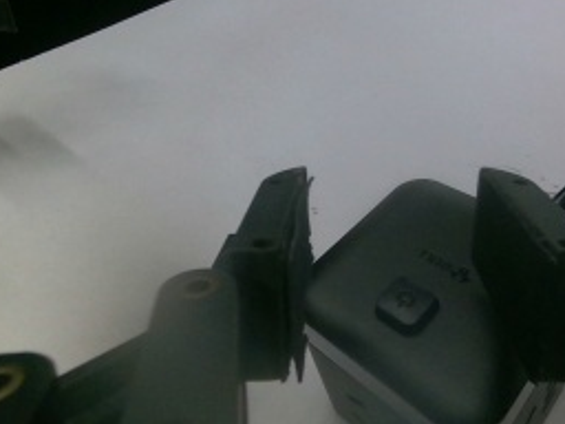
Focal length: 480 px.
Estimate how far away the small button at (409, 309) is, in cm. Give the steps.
Actual size ~ 1.2 cm
Edges: (384, 292), (428, 322)
Size in the image = sqrt((428 - 384)**2 + (322 - 292)**2) = 53 px
Depth = focal length * actual size / size in the image = 480 * 1.2 / 53 = 10.9 cm
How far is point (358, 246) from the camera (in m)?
0.13
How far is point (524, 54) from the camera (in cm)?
30.8
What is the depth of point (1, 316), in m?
0.21
